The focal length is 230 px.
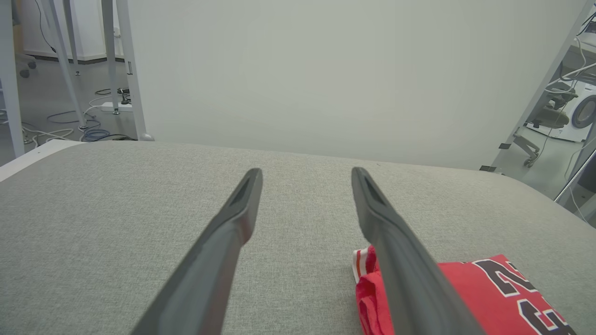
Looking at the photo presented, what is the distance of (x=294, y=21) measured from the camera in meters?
0.56

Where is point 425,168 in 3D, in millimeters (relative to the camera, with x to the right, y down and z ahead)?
(299, 23, 532)

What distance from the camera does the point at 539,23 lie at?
0.56 m

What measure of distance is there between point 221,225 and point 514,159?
8.409 feet

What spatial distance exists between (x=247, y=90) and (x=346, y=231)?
495 mm

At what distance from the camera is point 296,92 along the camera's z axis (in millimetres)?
643

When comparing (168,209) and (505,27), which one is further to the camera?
(505,27)

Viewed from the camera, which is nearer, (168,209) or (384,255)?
(384,255)

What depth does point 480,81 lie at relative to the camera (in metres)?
0.64

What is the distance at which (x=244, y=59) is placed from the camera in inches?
23.59

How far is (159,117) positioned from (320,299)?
0.69 meters

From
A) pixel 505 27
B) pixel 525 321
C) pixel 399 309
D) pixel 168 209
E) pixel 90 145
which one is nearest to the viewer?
pixel 399 309

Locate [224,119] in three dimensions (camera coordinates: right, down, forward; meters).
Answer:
(-0.221, -0.119, 0.680)

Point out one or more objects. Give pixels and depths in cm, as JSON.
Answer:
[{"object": "garment", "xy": [484, 293], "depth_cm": 20.8}]

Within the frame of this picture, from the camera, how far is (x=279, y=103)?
657 millimetres

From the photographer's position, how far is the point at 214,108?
664 millimetres

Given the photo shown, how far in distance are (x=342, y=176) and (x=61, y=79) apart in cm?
256.3

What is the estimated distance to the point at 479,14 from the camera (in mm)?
550
